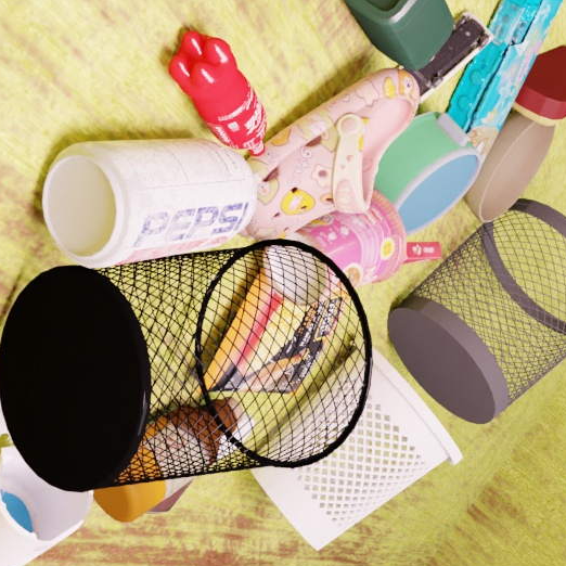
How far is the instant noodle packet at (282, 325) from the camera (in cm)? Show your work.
Edges: (326, 270), (261, 392)
Actual span ≈ 14.0 cm
Span in pixels = sqrt((326 - 261)^2 + (392 - 270)^2) = 138 px
Focal length ≈ 990 px
Depth = focal length * actual span / span in pixels = 990 * 14.0 / 138 = 100.4 cm
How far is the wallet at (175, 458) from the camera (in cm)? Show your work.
Edges: (219, 438), (149, 510)
Actual span ≈ 10.3 cm
Span in pixels = sqrt((219 - 149)^2 + (510 - 438)^2) = 100 px
Depth = focal length * actual span / span in pixels = 990 * 10.3 / 100 = 102.0 cm
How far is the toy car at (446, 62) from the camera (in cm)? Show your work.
Edges: (418, 102), (490, 31)
Actual span ≈ 9.5 cm
Span in pixels = sqrt((490 - 418)^2 + (102 - 31)^2) = 101 px
Depth = focal length * actual span / span in pixels = 990 * 9.5 / 101 = 93.1 cm
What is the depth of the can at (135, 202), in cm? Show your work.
Edges: (40, 205), (256, 196)
Actual span ≈ 14.4 cm
Span in pixels = sqrt((256 - 40)^2 + (205 - 196)^2) = 216 px
Depth = focal length * actual span / span in pixels = 990 * 14.4 / 216 = 66.0 cm
